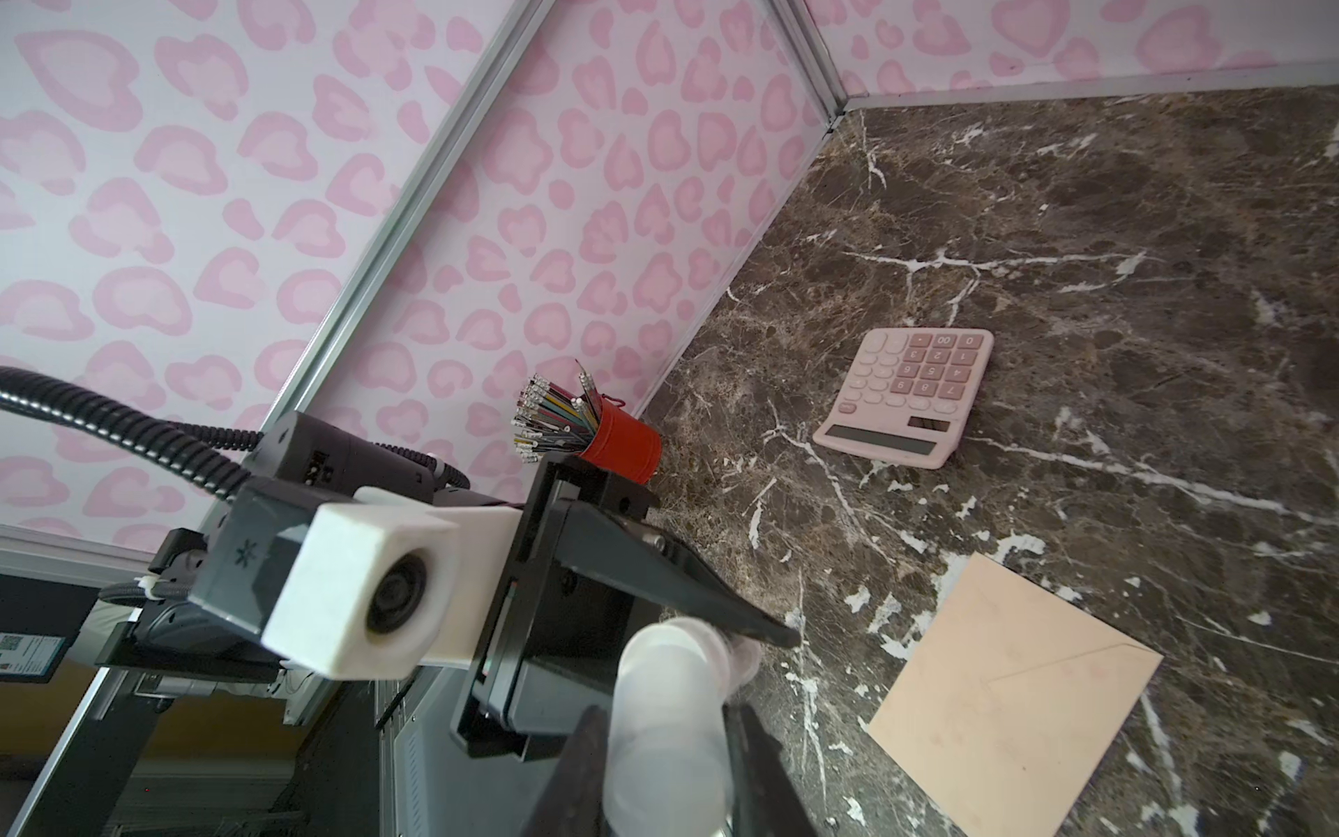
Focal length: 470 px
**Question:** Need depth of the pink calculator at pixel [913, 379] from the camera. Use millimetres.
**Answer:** The depth of the pink calculator at pixel [913, 379] is 441 mm.

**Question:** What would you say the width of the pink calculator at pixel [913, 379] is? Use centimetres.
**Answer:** The width of the pink calculator at pixel [913, 379] is 11.6 cm.

